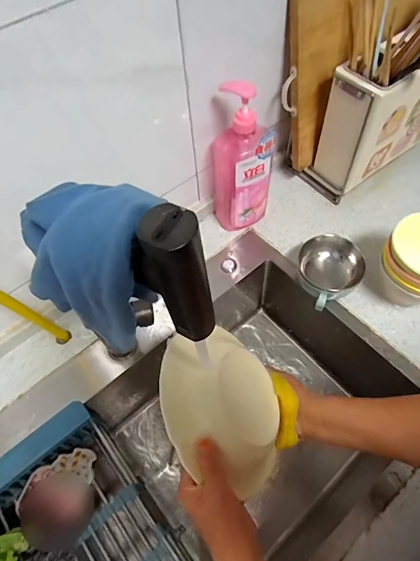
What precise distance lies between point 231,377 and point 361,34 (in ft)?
1.79

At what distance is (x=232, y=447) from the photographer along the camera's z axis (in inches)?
15.16

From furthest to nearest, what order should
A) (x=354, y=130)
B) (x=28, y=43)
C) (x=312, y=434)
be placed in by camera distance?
(x=354, y=130) > (x=312, y=434) > (x=28, y=43)

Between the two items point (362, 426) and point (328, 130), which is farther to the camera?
point (328, 130)

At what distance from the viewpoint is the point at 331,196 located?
744mm

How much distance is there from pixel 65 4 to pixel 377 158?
55.9 cm

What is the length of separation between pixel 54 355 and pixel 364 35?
702mm

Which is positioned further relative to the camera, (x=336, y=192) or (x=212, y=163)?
(x=336, y=192)

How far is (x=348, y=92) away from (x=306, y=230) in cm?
24.1

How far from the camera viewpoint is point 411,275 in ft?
1.69

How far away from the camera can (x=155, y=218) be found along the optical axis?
0.20 meters

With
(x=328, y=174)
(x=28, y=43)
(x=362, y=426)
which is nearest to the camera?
(x=28, y=43)

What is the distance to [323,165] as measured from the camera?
0.70 metres

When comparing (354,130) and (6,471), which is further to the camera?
(354,130)

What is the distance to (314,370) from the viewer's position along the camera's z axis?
755mm

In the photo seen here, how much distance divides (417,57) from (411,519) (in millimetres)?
591

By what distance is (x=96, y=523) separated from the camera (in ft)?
1.80

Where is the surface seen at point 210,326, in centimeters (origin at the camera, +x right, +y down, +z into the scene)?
(0.1, 3.8, 30.1)

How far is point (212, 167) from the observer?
24.93 inches

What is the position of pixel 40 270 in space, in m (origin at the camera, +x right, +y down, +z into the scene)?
(-0.131, -0.007, 0.282)

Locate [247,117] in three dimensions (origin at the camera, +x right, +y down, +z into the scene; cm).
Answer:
(5.4, -23.9, 53.6)

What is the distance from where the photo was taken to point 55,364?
0.59 meters

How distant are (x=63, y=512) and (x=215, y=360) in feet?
1.18
